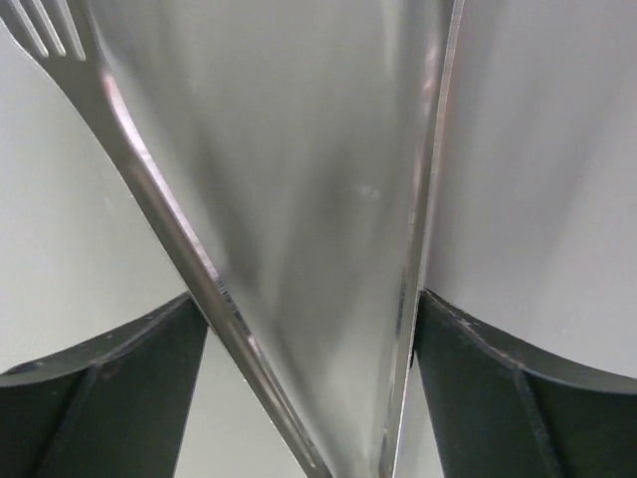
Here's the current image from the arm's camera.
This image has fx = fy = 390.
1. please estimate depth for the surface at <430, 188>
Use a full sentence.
Looking through the camera, the surface at <430, 188> is about 5.3 inches away.
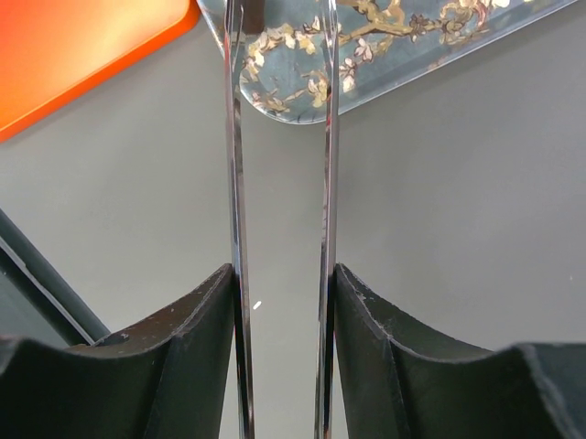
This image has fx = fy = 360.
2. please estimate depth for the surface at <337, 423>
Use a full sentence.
Looking through the camera, the surface at <337, 423> is about 10.8 inches away.
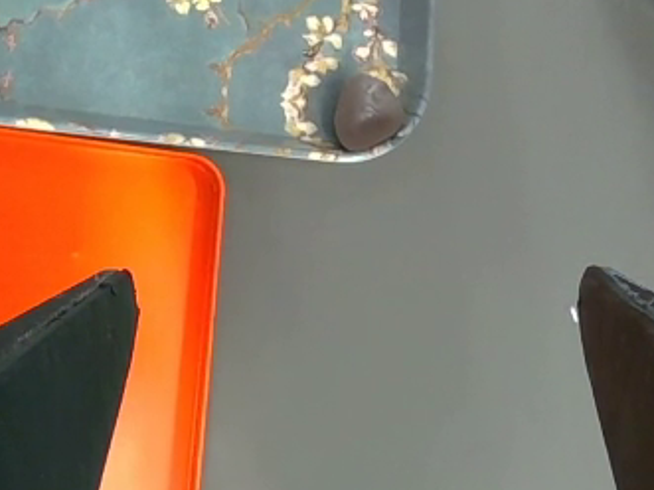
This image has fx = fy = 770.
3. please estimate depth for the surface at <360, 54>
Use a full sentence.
Looking through the camera, the surface at <360, 54> is about 13.9 inches away.
